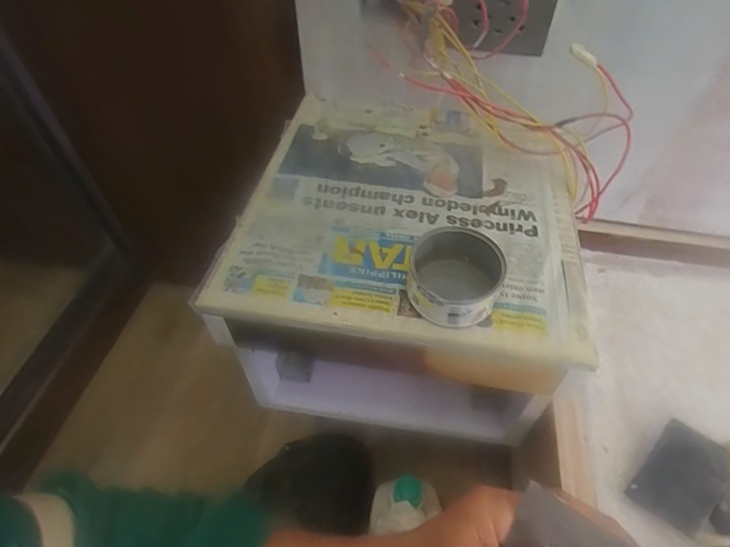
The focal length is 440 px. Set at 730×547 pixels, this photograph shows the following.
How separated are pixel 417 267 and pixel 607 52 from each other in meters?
0.351

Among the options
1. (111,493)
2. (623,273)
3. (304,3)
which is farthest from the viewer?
(623,273)

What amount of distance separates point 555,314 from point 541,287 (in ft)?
0.100

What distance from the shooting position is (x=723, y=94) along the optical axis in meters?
0.486

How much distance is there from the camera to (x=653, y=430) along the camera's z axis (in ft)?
1.675

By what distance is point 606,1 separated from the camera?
462 millimetres

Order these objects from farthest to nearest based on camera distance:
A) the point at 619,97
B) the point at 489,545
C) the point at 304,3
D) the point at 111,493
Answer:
the point at 304,3 → the point at 619,97 → the point at 111,493 → the point at 489,545

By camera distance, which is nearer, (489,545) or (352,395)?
(489,545)

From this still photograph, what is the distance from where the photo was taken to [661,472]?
17.91 inches

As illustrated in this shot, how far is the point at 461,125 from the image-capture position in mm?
567

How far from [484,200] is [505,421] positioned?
0.979ft

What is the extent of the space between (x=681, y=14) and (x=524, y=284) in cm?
35.4

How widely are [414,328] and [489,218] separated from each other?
6.26 inches

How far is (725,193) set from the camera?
58.2 cm

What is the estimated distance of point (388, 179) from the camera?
0.497 m

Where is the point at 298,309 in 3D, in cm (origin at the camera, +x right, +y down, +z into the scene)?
(-5.6, 3.0, 38.6)

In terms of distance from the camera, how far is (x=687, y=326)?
0.600 m

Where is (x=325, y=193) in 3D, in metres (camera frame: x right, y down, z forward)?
(-0.041, -0.085, 0.477)

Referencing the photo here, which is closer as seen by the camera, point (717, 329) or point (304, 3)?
point (304, 3)

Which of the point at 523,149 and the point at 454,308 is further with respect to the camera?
the point at 523,149

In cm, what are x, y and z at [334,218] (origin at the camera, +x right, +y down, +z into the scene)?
(-3.0, -5.6, 45.6)

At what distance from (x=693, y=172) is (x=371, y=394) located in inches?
20.91

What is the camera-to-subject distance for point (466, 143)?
0.539m
